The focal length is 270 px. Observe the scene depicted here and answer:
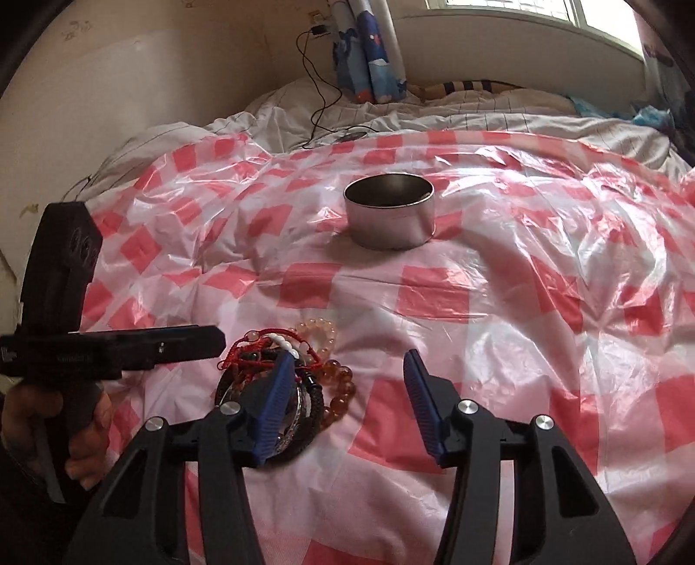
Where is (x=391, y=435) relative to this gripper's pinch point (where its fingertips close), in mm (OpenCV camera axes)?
(23, 44, 4)

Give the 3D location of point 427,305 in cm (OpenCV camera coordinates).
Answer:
(6.0, 1.1, 19.7)

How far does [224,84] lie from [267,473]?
1187mm

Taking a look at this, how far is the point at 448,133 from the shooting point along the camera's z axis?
44.3cm

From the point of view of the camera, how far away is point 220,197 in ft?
1.47

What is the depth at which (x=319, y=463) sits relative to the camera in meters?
0.12

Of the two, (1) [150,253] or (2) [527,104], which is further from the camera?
(2) [527,104]

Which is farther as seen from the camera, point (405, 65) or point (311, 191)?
point (405, 65)

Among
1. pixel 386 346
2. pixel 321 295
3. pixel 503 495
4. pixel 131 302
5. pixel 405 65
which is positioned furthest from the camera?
pixel 405 65

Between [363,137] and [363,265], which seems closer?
[363,265]

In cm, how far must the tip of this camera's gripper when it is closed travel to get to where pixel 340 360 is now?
5.8

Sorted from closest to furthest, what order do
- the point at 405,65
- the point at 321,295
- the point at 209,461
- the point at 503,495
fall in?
the point at 209,461
the point at 503,495
the point at 321,295
the point at 405,65

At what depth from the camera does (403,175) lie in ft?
0.97

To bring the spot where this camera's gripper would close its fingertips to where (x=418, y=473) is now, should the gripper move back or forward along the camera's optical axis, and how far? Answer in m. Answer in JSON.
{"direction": "back", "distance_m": 0.020}

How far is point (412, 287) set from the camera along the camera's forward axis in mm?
211

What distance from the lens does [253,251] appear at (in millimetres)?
325

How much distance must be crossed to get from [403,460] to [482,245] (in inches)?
7.47

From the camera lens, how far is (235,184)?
0.50 meters

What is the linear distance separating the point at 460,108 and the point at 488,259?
2.324 ft

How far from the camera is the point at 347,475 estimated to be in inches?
4.53

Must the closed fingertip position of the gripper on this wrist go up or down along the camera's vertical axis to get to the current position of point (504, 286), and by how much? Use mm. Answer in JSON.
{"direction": "up", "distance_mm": 41}

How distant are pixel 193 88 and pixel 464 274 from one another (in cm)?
104.8

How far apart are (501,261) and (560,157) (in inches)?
14.76

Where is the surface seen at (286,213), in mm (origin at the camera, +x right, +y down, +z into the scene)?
(-86, -107, 346)

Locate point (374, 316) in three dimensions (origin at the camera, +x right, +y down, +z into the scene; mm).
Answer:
(19, 19, 199)

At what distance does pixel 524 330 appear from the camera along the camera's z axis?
15.1 cm

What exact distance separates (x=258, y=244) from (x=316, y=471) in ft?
0.92
